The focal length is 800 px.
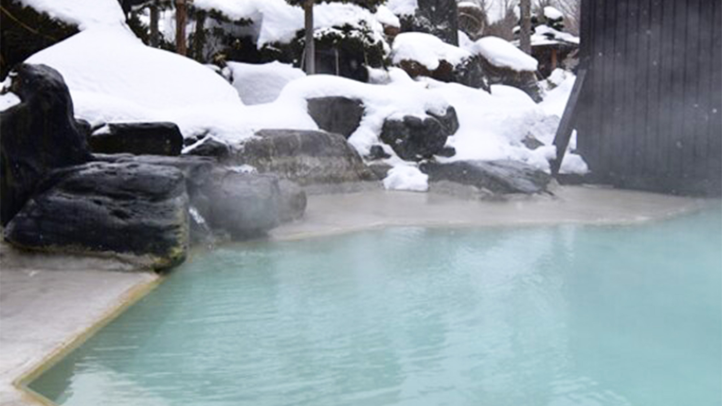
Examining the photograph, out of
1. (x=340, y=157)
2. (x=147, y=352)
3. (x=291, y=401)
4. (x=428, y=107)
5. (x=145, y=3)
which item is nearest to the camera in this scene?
(x=291, y=401)

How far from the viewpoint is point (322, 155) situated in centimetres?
879

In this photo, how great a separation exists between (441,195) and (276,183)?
9.18ft

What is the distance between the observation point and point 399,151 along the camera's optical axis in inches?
400

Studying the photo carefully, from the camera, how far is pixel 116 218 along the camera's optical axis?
16.5 feet

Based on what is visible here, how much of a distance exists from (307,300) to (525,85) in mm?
15589

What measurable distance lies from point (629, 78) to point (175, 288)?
7026 millimetres

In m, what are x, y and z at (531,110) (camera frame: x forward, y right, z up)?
(12.06, 2.55, 1.39)

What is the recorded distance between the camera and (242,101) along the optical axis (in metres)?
12.2

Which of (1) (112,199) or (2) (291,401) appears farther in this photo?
(1) (112,199)

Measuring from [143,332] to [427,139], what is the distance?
691cm

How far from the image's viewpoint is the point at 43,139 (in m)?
5.65

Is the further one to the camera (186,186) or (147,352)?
(186,186)

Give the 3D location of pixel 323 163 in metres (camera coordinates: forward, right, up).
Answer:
(8.80, -0.41, 0.43)

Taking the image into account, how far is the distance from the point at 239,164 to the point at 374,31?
22.9 ft

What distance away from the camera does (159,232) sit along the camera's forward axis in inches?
195

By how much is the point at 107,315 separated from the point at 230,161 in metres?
4.18

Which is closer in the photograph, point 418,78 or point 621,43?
point 621,43

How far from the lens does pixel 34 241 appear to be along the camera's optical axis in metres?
4.98

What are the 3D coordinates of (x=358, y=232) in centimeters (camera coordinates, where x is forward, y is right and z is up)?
(651, -2, -24)

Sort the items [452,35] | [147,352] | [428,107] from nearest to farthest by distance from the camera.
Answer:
[147,352] → [428,107] → [452,35]

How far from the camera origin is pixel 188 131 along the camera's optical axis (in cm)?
789

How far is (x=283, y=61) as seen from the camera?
13805mm
